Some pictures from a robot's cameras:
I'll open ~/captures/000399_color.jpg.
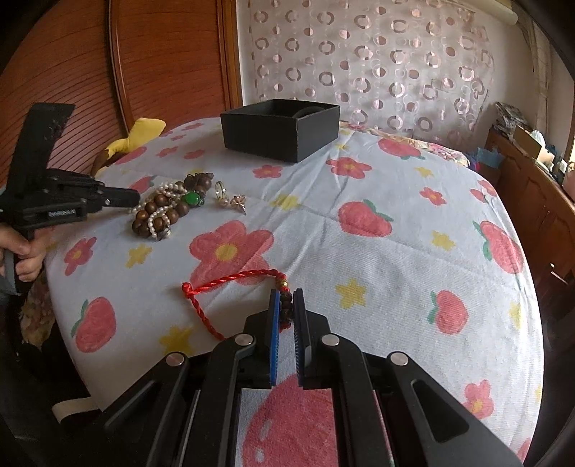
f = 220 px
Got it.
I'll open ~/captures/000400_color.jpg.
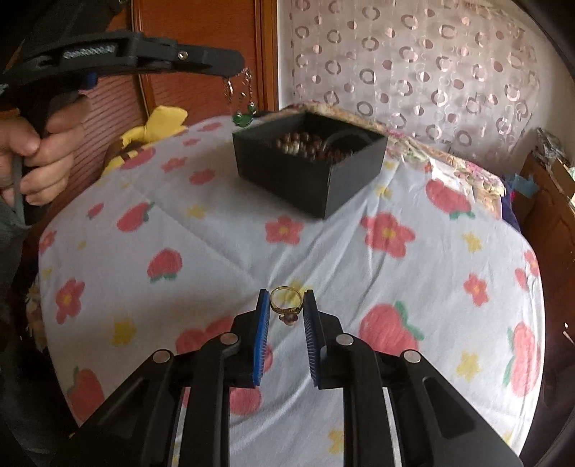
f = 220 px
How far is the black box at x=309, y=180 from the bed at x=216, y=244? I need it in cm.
9.8 centimetres
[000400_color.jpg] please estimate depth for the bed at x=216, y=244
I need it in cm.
18.7 centimetres
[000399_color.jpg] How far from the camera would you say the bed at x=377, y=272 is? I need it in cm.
14.5 centimetres
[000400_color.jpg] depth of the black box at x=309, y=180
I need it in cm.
18.0 centimetres
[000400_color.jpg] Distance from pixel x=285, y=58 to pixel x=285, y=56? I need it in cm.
2.5 centimetres
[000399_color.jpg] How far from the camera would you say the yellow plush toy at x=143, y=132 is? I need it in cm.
56.8 centimetres
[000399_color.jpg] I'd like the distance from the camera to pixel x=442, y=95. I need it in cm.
122.6 centimetres
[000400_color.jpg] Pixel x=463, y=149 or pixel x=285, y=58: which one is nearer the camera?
Pixel x=463, y=149
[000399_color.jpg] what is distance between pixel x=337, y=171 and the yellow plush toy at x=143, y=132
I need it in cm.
69.8 centimetres
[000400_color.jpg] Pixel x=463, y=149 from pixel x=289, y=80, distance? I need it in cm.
180.5 centimetres
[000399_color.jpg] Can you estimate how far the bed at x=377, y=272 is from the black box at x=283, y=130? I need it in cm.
18.5 centimetres
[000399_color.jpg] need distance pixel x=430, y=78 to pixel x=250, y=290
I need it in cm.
217.7 centimetres
